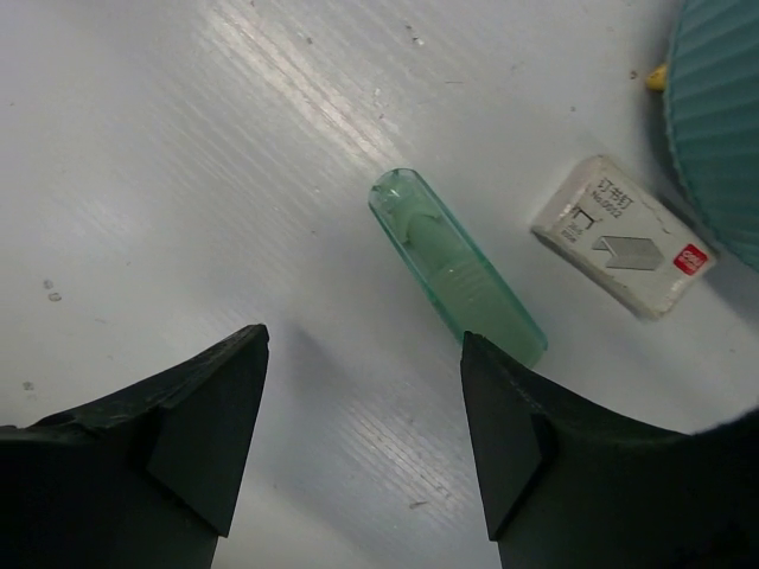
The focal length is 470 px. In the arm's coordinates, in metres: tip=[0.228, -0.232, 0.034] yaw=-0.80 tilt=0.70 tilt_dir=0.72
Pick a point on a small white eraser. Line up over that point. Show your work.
Small white eraser: pixel (601, 222)
Spot straight below the gripper: (360, 321)
Error right in the picture ~ 0.079 m
Error up in the picture ~ 0.038 m
Picture right, in the arm's axes = (cos(yaw), sin(yaw)) = (cos(-0.80), sin(-0.80)) = (0.697, -0.717)
Picture up, in the arm's axes = (-sin(yaw), cos(yaw)) = (0.717, 0.697)
Move = error right * picture right + error up * picture up = 0.079 * (0.697, -0.717) + 0.038 * (0.717, 0.697) = (0.082, -0.030) m
New position = tip + move = (0.228, -0.232) + (0.082, -0.030) = (0.310, -0.262) m
Distance to move = sqrt(0.082**2 + (-0.030)**2) = 0.087 m
Already lined up (within 0.02 m)? 0.087 >= 0.02, so no
